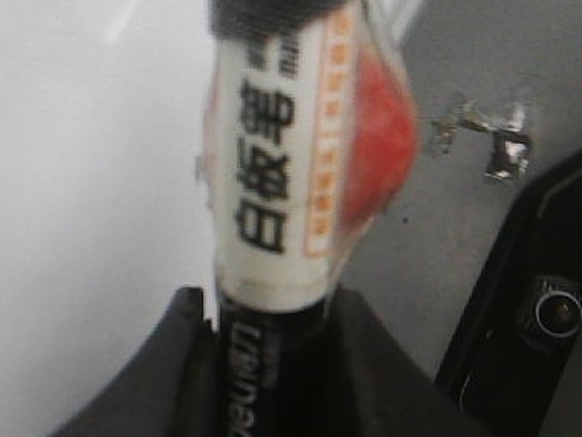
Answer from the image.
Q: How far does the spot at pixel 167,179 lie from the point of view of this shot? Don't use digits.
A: Thirty centimetres
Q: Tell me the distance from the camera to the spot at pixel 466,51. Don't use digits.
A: One hundred six centimetres
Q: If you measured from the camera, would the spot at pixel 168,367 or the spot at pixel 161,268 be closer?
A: The spot at pixel 168,367
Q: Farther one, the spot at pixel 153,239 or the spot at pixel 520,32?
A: The spot at pixel 520,32
